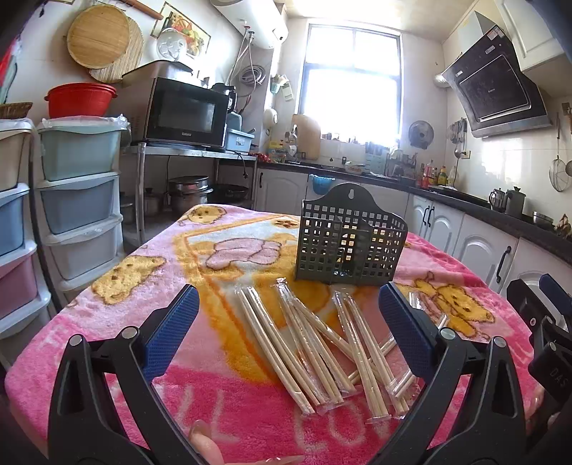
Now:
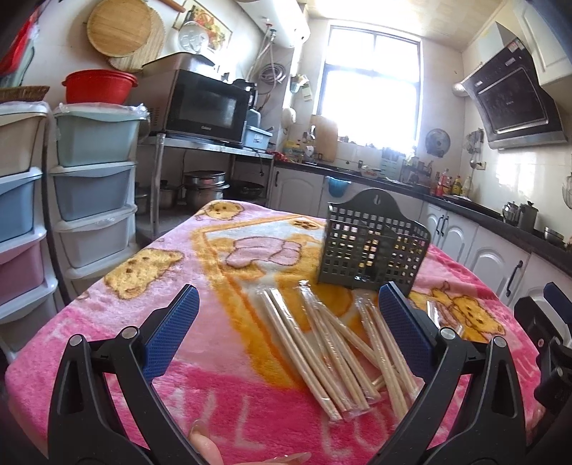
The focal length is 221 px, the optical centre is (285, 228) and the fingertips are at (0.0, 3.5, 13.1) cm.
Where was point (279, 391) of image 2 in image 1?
[253, 386]
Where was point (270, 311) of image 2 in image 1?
[246, 309]
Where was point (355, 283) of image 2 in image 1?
[333, 278]
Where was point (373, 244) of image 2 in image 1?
[350, 238]
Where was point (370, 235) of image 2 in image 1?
[346, 230]
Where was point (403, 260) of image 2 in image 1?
[381, 253]
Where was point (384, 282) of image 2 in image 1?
[363, 275]
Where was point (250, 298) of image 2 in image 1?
[228, 298]
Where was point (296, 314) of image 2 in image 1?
[273, 311]
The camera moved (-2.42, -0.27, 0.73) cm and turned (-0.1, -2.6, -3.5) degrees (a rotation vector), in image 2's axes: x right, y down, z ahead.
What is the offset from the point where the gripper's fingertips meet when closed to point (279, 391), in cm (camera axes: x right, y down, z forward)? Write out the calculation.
Same point in image 1: (253, 386)
Lens distortion: too large to triangulate
Depth by eye ≈ 14.9 cm
Right of the camera ≈ -0.5 cm
Down from the camera ≈ 13.8 cm
From the fingertips = (right, down, depth) − fingertips = (-0.5, 13.8, 14.9) − (0.0, 3.5, 13.1) = (-0.5, 10.3, 1.8) cm
Between the fingers? no
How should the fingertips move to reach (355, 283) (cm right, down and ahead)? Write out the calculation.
Same point in image 1: (333, 278)
Lens distortion: too large to triangulate
Depth by eye ≈ 33.8 cm
Right of the camera ≈ 11.4 cm
Down from the camera ≈ 9.0 cm
From the fingertips = (right, down, depth) − fingertips = (11.4, 9.0, 33.8) − (0.0, 3.5, 13.1) = (11.4, 5.5, 20.7) cm
Between the fingers? no
